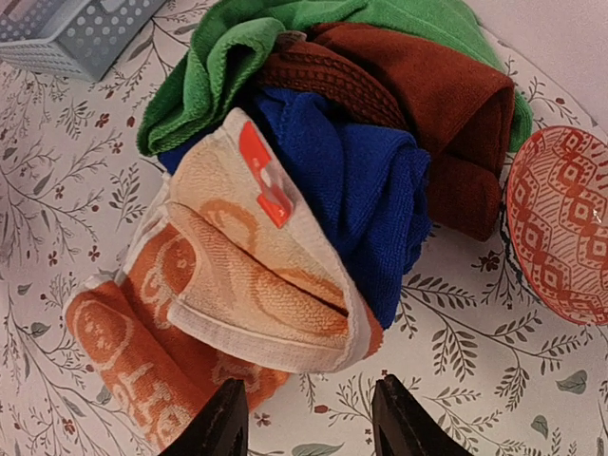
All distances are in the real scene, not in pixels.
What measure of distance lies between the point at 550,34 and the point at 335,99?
0.731 ft

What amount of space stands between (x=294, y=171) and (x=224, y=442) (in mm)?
97

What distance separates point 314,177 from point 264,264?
0.155 feet

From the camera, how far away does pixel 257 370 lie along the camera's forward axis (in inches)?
6.77

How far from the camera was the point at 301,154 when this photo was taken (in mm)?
127

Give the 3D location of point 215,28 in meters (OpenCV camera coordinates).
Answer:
(-0.056, -0.121, 0.169)

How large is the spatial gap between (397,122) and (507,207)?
70 mm

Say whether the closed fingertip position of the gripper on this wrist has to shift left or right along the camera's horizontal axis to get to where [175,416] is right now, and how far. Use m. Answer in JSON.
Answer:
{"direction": "left", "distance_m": 0.065}

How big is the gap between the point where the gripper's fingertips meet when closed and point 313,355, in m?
0.026

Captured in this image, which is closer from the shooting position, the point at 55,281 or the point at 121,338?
the point at 121,338

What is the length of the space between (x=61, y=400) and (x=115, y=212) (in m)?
0.171

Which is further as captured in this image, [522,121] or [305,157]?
[522,121]

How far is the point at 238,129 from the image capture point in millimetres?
142

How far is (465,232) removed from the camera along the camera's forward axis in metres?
0.182

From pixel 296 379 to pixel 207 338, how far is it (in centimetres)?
6.2

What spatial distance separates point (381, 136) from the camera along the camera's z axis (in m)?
0.132

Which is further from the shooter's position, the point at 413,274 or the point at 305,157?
the point at 413,274

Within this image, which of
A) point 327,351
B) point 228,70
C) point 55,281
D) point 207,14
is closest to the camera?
point 327,351

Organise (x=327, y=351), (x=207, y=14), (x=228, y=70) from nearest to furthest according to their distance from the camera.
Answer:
1. (x=327, y=351)
2. (x=228, y=70)
3. (x=207, y=14)

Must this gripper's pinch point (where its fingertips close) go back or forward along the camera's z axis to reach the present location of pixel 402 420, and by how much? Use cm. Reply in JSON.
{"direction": "back", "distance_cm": 2.5}

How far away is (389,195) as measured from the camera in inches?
4.83

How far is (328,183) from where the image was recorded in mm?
122

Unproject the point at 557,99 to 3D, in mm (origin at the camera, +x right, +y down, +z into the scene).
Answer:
(220, -111, 209)

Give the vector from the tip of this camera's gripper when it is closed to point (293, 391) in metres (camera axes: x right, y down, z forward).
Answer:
(-0.009, 0.049, 0.087)

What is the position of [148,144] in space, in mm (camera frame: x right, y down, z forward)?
(-83, -43, 154)

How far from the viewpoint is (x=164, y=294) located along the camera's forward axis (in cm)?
18.2

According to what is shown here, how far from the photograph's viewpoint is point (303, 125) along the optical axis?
134 millimetres
